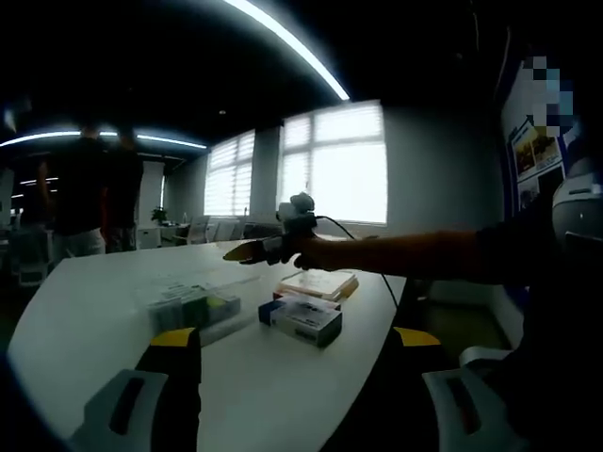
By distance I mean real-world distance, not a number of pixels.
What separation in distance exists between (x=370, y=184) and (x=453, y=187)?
1.123 meters

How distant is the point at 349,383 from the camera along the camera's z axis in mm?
188

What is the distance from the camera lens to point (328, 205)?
2860 millimetres

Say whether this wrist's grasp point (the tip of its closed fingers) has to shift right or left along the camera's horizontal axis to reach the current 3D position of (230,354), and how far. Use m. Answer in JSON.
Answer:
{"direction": "left", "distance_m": 0.095}

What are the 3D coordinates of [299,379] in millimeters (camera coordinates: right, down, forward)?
(0, 172, 200)

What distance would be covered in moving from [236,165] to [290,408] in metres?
4.487

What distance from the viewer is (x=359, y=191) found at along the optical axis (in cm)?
257.4

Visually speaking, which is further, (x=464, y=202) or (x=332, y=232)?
(x=332, y=232)

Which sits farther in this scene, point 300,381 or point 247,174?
point 247,174

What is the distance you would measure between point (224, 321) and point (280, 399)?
0.660 ft

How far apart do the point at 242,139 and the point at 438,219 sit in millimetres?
4029

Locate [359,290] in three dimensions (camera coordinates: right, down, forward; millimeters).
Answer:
(168, 145, 523)

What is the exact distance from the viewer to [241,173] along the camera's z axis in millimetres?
3950

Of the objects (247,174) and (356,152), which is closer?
(356,152)

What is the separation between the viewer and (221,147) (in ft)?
14.398

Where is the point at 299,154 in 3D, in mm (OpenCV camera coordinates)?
(2, -1374, 3083)

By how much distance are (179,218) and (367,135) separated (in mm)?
5929

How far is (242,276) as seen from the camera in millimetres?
616

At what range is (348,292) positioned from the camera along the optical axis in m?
0.501

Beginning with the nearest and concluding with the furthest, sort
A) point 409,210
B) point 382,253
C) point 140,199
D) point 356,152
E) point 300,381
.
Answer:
point 300,381
point 382,253
point 409,210
point 356,152
point 140,199

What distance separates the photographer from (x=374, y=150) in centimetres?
238.0

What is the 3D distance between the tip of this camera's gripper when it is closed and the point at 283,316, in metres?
0.201

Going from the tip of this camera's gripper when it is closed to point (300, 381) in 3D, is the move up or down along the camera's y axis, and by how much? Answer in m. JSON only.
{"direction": "down", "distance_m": 0.122}

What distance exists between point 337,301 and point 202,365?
33.3cm

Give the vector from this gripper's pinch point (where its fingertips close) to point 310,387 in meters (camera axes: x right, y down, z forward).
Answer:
(0.016, 0.124, 0.061)

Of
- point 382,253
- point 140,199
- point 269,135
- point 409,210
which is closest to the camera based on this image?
point 382,253

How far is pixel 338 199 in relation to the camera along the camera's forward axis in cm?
275.6
